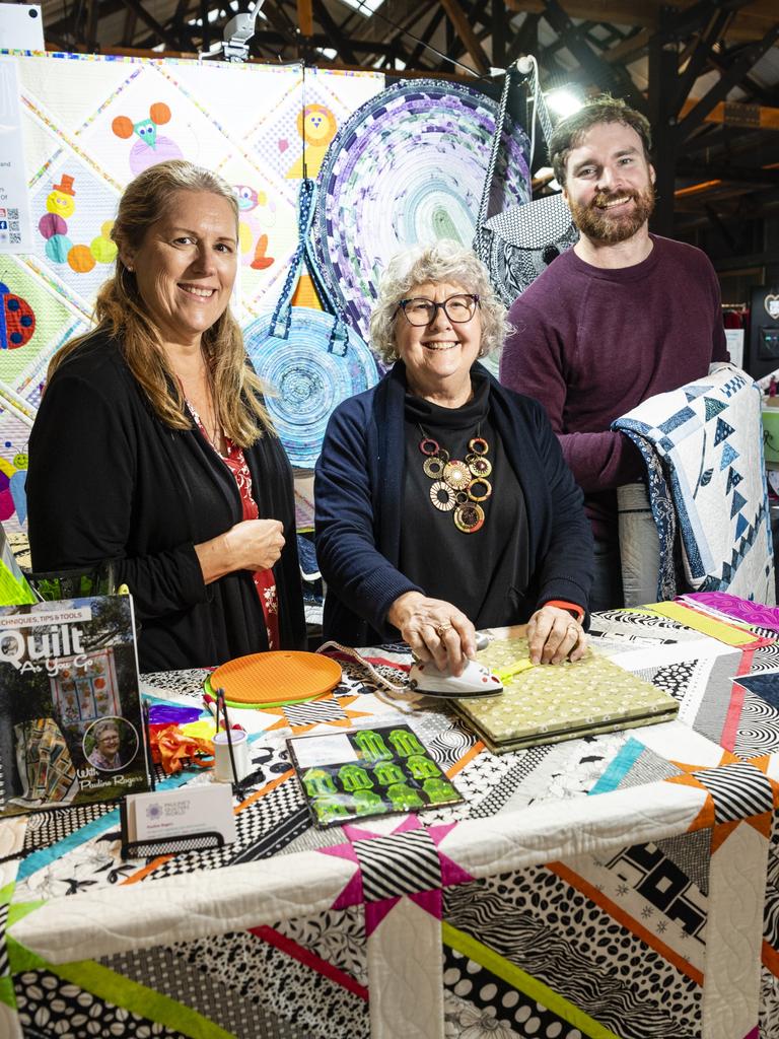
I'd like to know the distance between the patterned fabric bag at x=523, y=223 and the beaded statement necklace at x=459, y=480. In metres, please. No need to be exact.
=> 1.1 m.
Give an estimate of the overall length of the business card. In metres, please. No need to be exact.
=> 0.1 m.
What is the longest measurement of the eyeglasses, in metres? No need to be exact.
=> 0.1 m.
